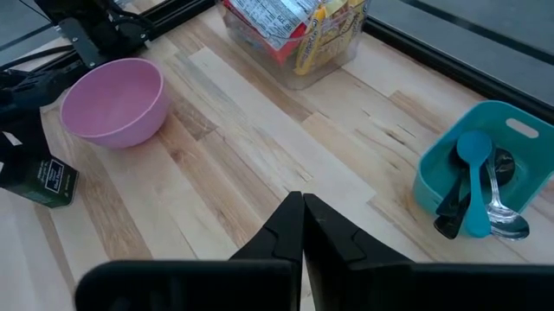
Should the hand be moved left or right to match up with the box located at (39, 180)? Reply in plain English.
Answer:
Horizontally, the box located at (39, 180) is offset from the gripper to the left.
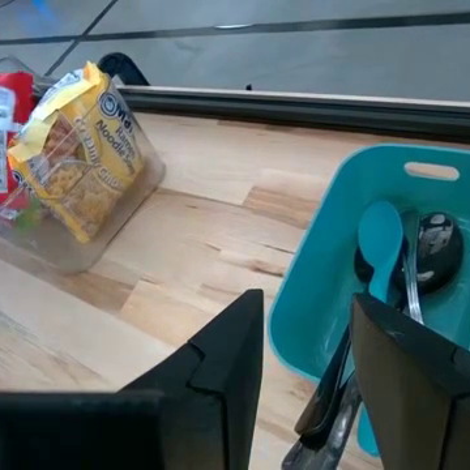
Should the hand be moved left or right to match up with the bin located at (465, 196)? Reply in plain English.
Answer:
Horizontally, the bin located at (465, 196) is offset from the gripper to the right.
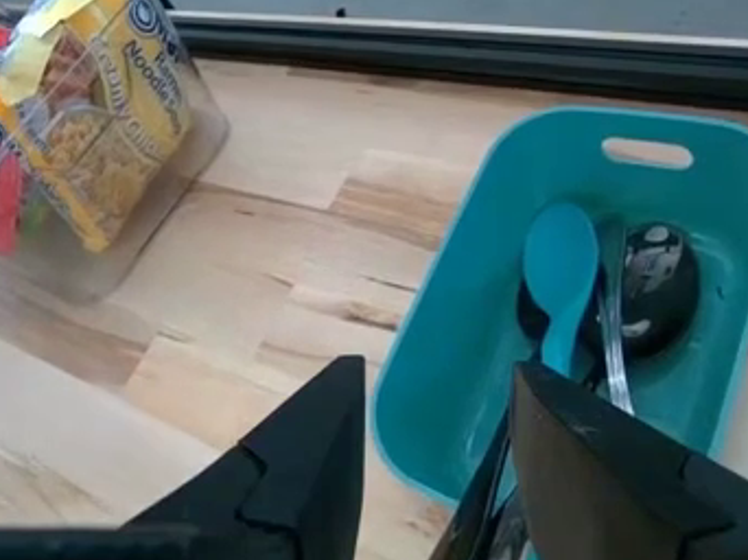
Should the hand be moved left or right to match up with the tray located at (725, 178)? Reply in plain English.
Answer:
Horizontally, the tray located at (725, 178) is offset from the gripper to the right.
